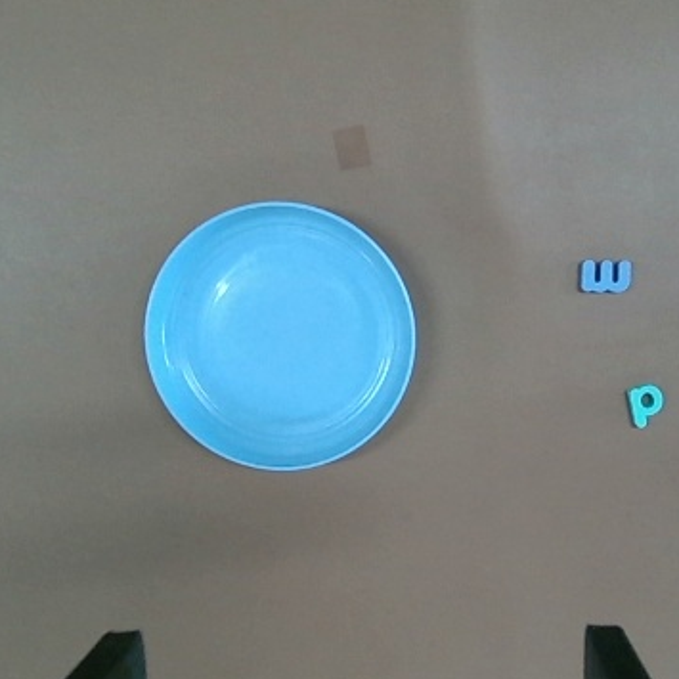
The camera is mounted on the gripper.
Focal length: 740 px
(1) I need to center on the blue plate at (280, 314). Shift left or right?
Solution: left
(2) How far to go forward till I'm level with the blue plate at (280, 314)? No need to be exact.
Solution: 16 inches
